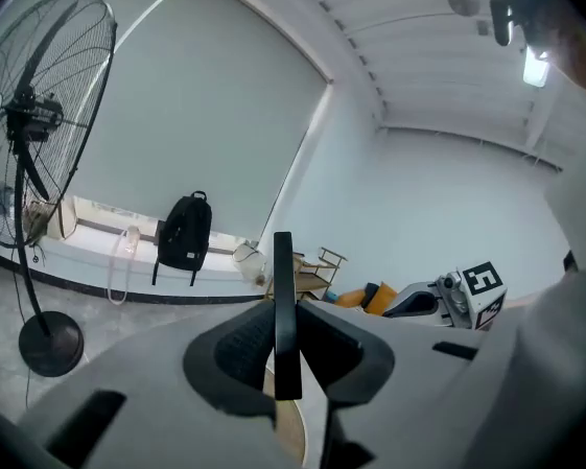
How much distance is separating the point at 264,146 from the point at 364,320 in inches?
56.56

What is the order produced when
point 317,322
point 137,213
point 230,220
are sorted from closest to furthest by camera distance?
point 317,322
point 137,213
point 230,220

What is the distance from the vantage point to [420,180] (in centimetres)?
158.8

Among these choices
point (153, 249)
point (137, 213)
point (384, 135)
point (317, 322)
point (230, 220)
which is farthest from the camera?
point (384, 135)

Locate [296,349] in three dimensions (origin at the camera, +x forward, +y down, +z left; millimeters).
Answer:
(91, 75, -3)

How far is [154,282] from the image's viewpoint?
85.5cm

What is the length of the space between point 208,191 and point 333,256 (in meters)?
1.58

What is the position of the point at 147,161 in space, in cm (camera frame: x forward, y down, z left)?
(72.7, -46.6, 94.7)

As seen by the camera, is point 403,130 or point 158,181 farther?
point 403,130

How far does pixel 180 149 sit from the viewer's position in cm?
83.5

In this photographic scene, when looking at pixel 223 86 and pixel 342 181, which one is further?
pixel 342 181

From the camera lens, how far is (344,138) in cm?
153.6

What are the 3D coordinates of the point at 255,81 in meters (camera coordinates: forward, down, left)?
(0.919, -1.225, 0.287)

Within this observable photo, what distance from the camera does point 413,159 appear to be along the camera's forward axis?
165.8cm

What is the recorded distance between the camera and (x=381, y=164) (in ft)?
6.35

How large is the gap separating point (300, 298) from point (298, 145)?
5.920 feet

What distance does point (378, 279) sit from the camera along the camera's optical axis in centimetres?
175.7

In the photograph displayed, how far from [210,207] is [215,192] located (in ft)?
0.54

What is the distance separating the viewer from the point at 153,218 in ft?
2.92

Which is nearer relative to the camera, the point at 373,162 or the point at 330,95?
the point at 330,95

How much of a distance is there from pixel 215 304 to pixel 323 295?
49.44 inches

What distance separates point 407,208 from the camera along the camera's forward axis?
1.67 meters

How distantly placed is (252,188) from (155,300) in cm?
122.3
